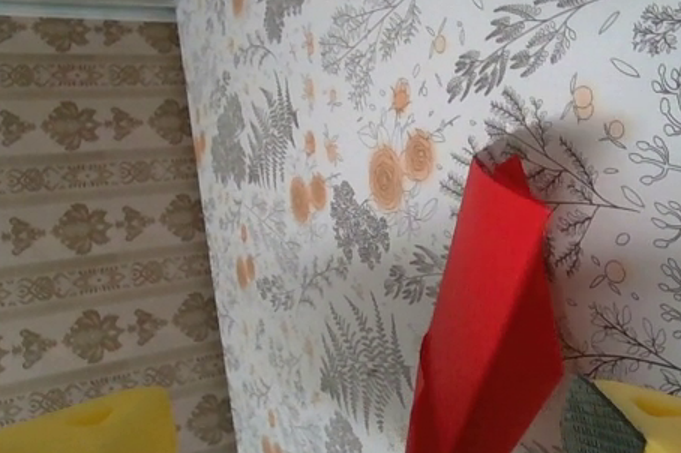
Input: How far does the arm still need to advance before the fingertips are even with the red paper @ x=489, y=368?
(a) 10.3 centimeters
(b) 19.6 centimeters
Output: a
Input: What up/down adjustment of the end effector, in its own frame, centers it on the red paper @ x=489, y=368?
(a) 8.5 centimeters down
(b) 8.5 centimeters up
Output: a
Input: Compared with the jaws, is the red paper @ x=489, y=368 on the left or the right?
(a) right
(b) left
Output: a
